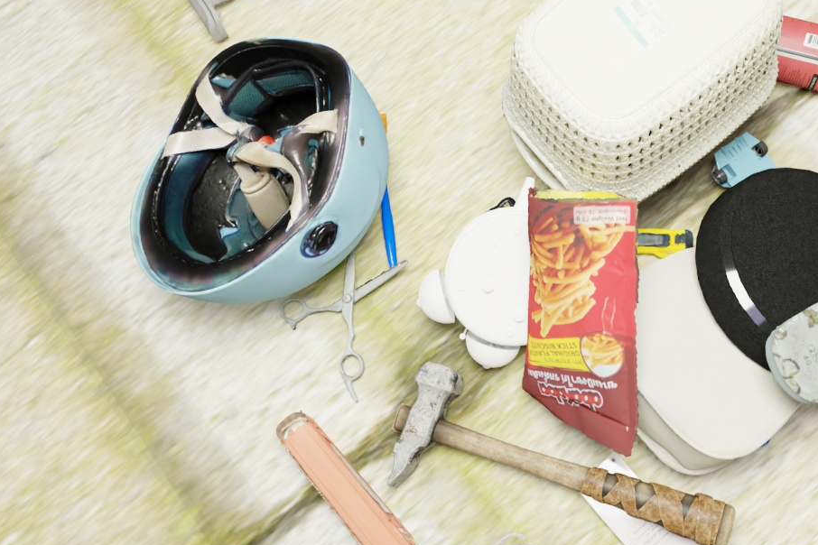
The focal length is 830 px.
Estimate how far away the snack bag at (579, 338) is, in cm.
69.5
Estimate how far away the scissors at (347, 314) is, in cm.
82.9
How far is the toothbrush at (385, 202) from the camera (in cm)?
86.0
